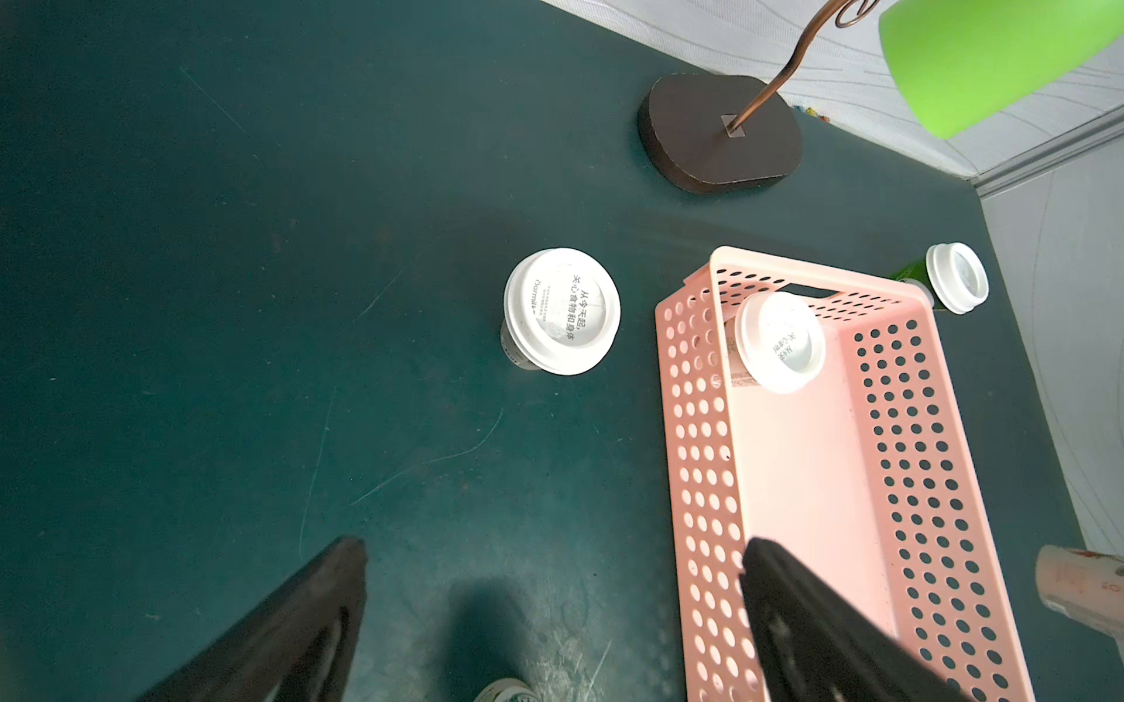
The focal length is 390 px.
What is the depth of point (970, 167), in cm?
61.6
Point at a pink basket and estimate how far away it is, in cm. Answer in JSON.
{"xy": [833, 469], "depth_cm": 37.2}
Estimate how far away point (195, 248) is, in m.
0.236
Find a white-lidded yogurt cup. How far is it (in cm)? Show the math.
Location: (559, 293)
Opposite edges: (555, 373), (567, 248)
Size in the image = √((567 − 555)² + (373 − 248)²) = 126 px
Actual size ≈ 7.1 cm
Distance from the camera = focal length × actual size ÷ size in the image = 390 × 7.1 ÷ 126 = 22.0 cm
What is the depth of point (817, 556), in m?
0.342
